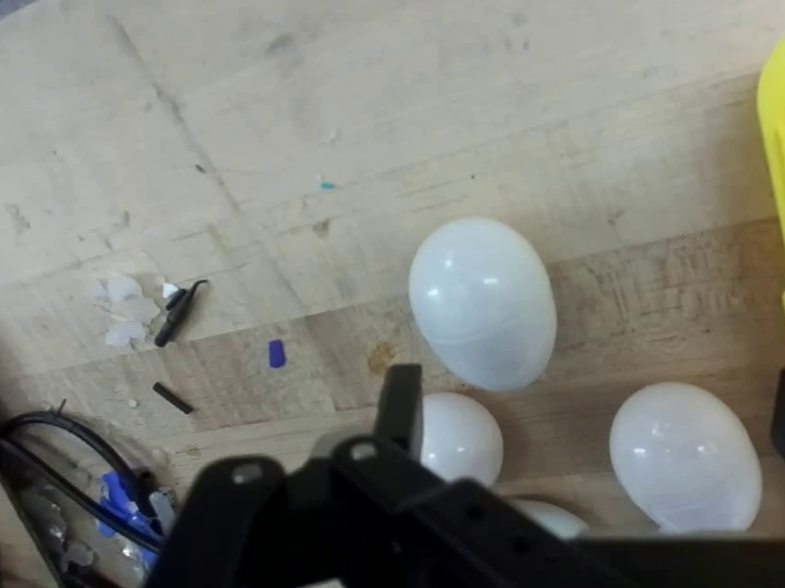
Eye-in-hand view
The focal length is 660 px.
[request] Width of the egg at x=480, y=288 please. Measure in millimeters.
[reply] 44 millimeters
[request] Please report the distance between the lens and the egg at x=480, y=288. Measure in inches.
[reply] 7.8 inches
